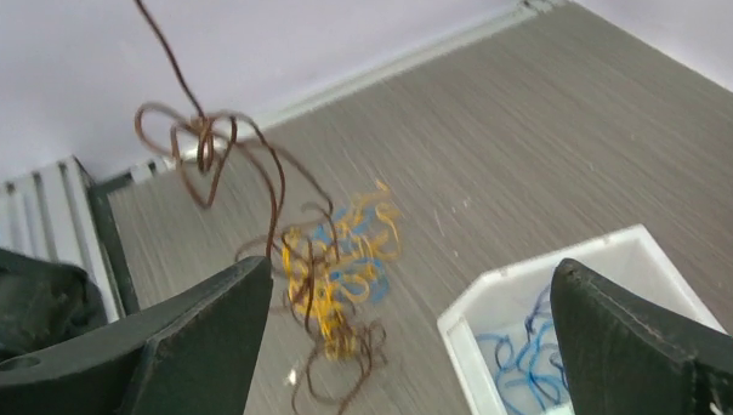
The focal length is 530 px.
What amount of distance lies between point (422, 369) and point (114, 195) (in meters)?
0.415

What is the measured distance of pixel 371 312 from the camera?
0.482 m

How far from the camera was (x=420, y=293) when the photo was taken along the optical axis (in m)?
0.487

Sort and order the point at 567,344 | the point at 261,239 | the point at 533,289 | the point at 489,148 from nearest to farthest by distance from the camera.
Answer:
the point at 567,344 → the point at 533,289 → the point at 261,239 → the point at 489,148

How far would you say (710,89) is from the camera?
60.9cm

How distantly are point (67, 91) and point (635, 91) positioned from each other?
0.675 meters

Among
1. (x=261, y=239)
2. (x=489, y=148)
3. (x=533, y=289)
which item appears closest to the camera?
(x=533, y=289)

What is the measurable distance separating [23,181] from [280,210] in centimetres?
33.1

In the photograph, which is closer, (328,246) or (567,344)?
(567,344)

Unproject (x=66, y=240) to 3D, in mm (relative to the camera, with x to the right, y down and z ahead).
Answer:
(-319, 36, 592)

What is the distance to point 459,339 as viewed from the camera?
408mm

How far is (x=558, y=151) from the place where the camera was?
579 millimetres

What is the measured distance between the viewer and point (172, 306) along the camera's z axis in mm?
108

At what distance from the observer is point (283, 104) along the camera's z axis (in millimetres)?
753

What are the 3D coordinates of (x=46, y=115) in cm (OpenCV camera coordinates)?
(-36.6, -10.6, 63.8)

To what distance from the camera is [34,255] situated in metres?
0.583

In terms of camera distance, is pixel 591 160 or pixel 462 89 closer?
pixel 591 160

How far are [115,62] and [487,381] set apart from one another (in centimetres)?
54.4

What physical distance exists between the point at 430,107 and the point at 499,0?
0.314 metres

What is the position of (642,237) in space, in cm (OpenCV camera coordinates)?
(22.1, 2.4, 39.9)

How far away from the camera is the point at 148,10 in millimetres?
613

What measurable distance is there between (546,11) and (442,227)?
0.438 m

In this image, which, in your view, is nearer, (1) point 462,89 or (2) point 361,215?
(2) point 361,215
